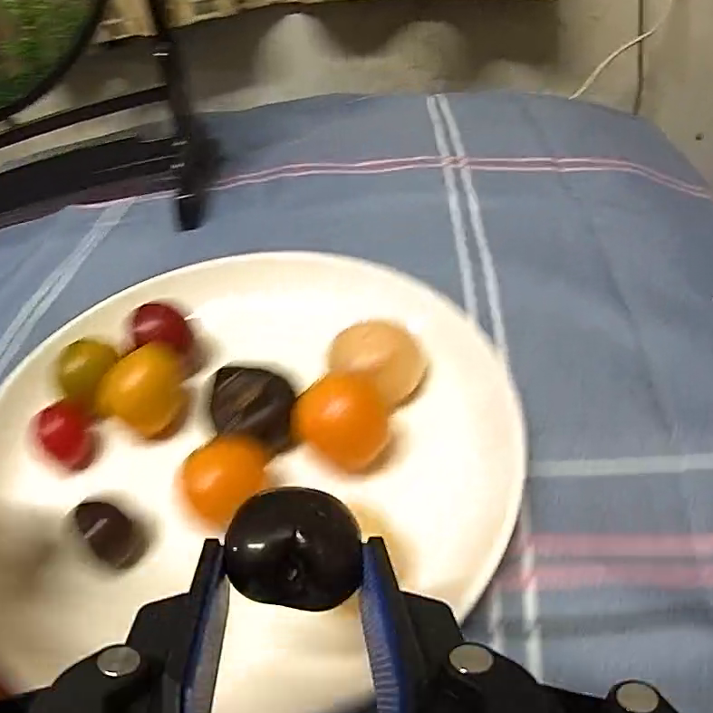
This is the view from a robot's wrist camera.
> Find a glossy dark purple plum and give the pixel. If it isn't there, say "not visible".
(x=292, y=547)
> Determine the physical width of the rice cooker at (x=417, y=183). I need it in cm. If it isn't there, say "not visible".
not visible
